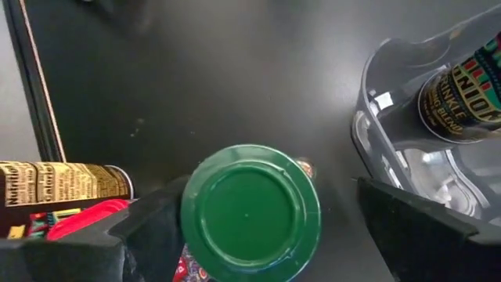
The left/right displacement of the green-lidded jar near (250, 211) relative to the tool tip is 1.1 centimeters left.
